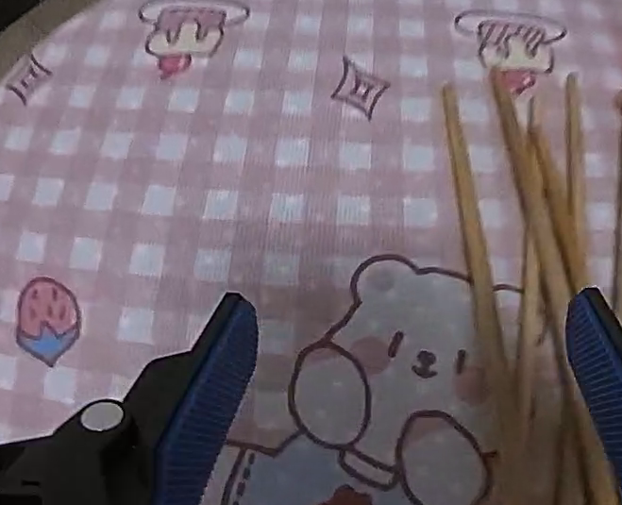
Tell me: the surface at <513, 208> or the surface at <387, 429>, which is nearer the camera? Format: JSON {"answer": "surface at <387, 429>"}
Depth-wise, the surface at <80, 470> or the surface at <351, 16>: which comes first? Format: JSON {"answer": "surface at <80, 470>"}
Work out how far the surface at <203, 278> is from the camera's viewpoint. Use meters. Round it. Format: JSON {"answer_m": 0.20}
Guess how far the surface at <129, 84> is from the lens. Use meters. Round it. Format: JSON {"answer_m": 0.24}
